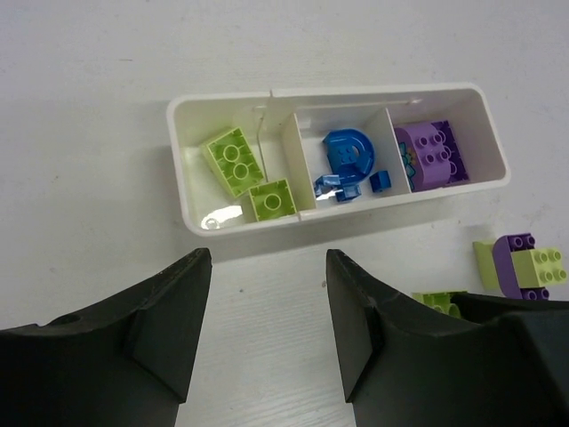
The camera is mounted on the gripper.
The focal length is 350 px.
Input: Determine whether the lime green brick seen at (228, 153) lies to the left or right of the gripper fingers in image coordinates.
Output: Left.
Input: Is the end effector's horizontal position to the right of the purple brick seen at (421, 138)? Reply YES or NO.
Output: NO.
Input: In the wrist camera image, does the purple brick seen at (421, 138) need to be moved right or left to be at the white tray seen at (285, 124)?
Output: Left.
